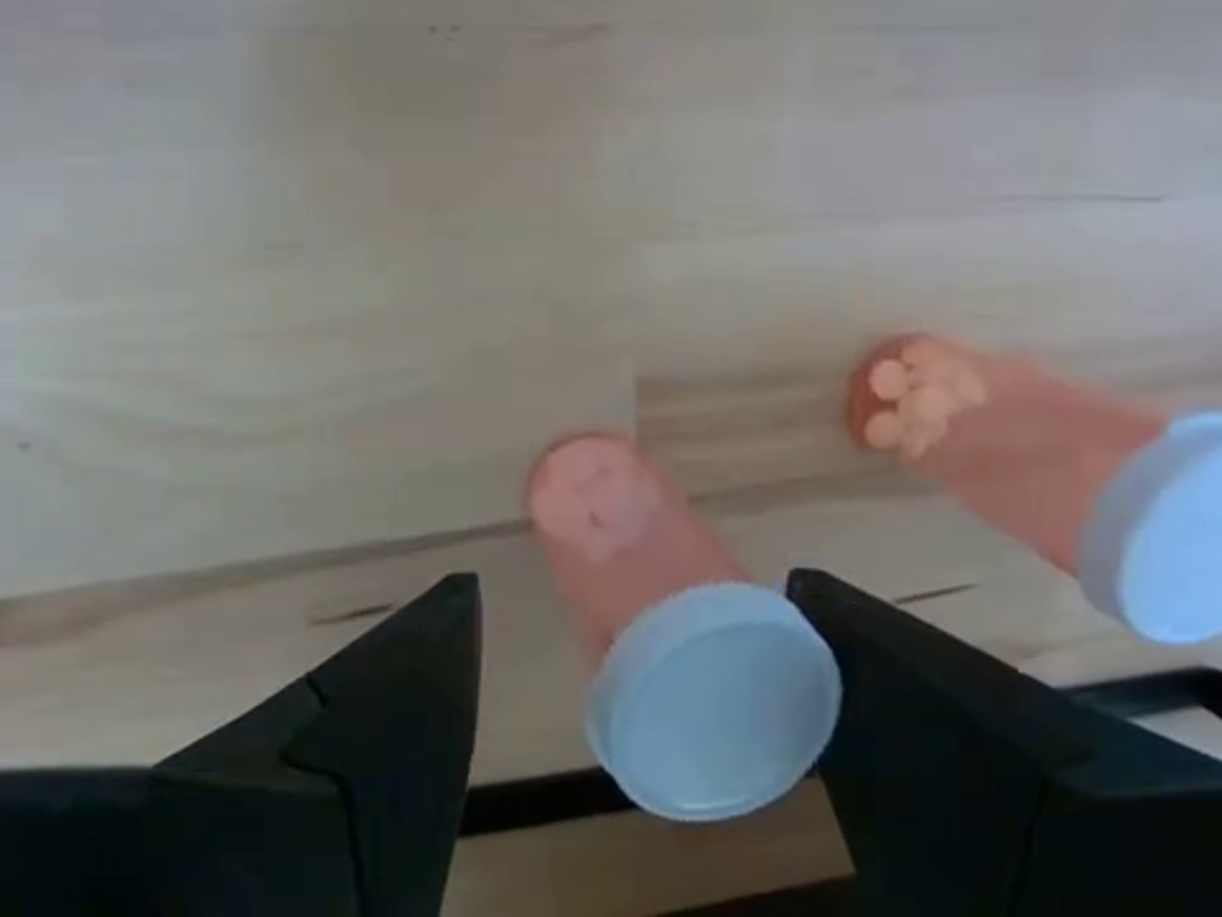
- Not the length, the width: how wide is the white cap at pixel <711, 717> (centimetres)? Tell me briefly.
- The white cap at pixel <711, 717> measures 2.5cm across.
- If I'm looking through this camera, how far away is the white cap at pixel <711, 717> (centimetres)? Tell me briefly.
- The white cap at pixel <711, 717> sits 8.2cm from the camera.
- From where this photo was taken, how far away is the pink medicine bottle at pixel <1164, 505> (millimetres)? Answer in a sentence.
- The depth of the pink medicine bottle at pixel <1164, 505> is 87mm.
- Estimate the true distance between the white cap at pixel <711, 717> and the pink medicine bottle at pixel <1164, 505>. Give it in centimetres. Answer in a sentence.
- Taking depth into account, the white cap at pixel <711, 717> and the pink medicine bottle at pixel <1164, 505> are 5.4cm apart.
